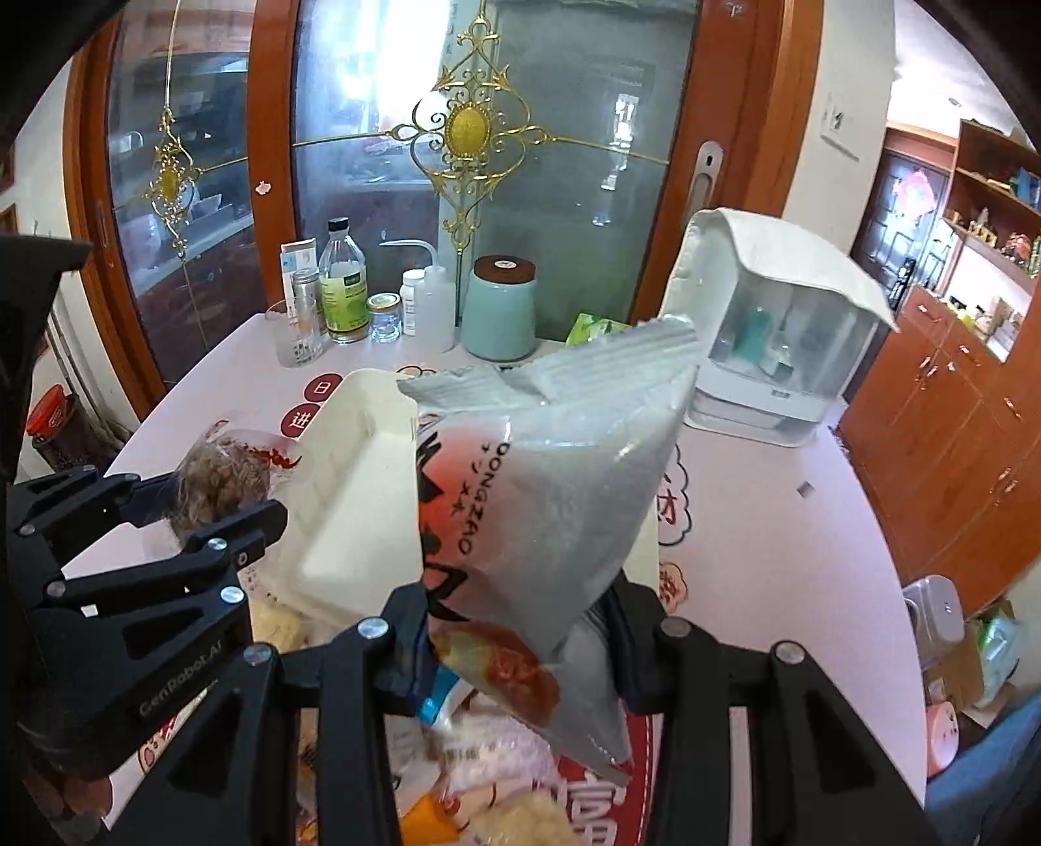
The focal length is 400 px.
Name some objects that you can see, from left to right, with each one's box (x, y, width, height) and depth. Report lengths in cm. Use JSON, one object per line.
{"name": "white storage box", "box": [256, 370, 402, 258], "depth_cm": 34.9}
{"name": "drinking glass", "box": [265, 293, 59, 75], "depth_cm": 52.0}
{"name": "green labeled bottle", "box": [319, 217, 49, 127], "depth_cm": 49.8}
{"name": "small glass jar", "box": [366, 293, 36, 49], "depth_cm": 55.4}
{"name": "clear plastic food package", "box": [399, 318, 299, 466], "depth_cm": 6.8}
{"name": "clear plastic food package", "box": [437, 711, 122, 84], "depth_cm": 20.9}
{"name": "teal canister", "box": [461, 255, 76, 107], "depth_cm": 52.6}
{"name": "green snack packet", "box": [566, 313, 64, 33], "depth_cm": 54.9}

